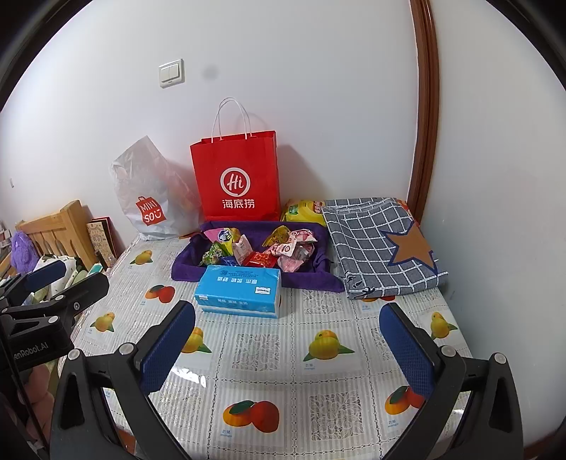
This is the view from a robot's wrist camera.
Between point column 444, row 244 and point column 111, row 191, the lens is nearest to point column 444, row 244.
The estimated depth of point column 116, row 230 from the camera is 78.3 cm.
Between point column 393, row 369 and point column 367, row 292, the greater distance from the camera belongs to point column 367, row 292.
The real-world distance between point column 367, row 292 and point column 411, row 114 is approximately 57.3 cm.
